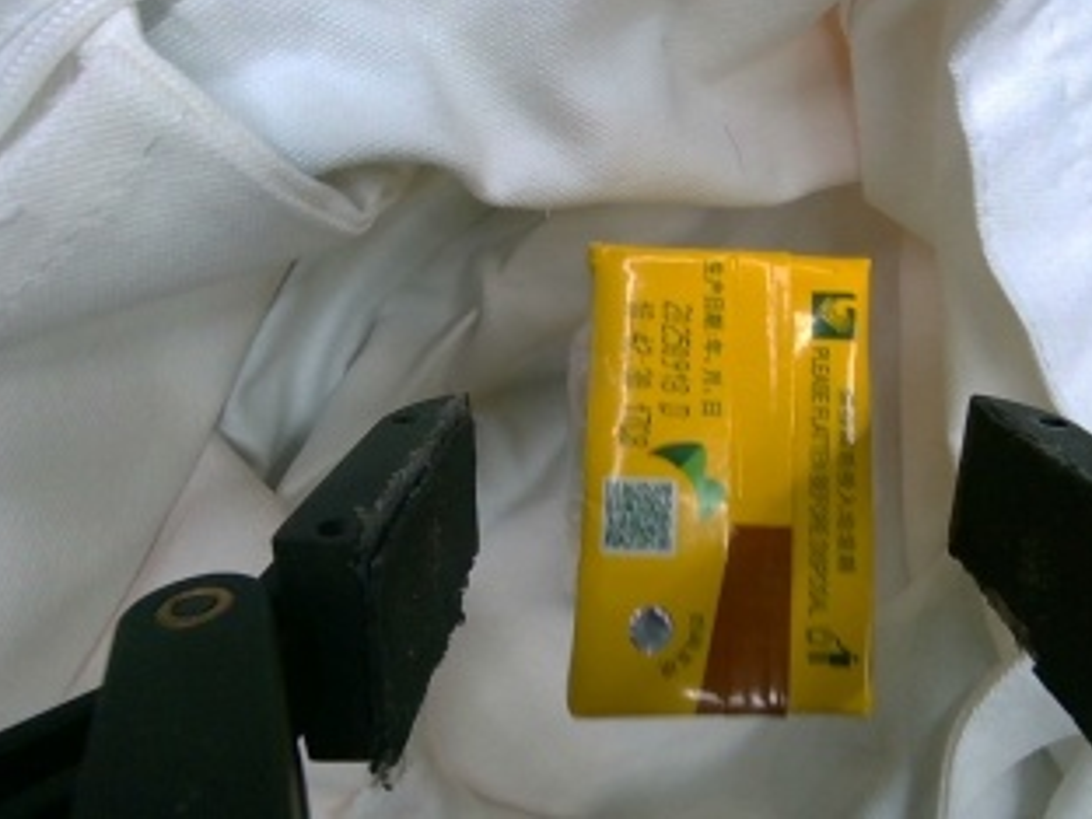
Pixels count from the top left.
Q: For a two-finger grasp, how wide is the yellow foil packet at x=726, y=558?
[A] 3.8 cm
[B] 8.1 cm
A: A
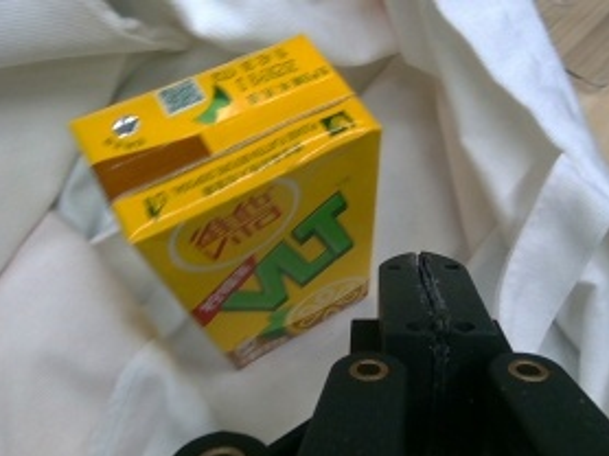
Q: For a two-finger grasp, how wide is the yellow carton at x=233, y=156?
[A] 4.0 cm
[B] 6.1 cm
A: B
